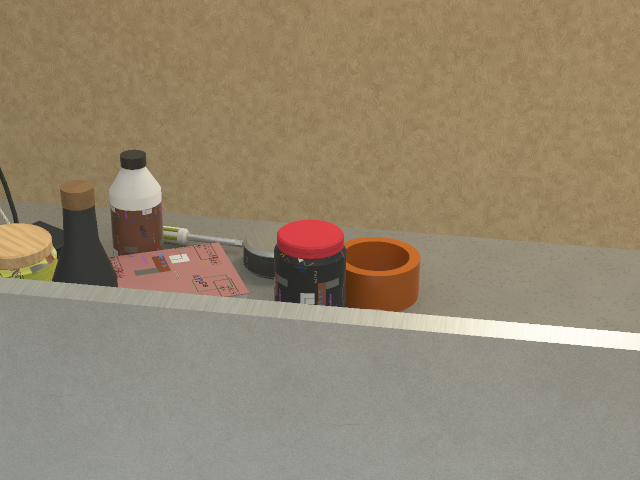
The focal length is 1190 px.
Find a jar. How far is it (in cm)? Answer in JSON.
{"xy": [310, 264], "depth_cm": 124.4}
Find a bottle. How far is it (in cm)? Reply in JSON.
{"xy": [135, 207], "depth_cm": 137.2}
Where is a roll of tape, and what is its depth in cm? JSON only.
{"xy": [381, 284], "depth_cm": 131.9}
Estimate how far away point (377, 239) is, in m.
1.398
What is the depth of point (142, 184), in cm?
137.2
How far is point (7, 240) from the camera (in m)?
1.221
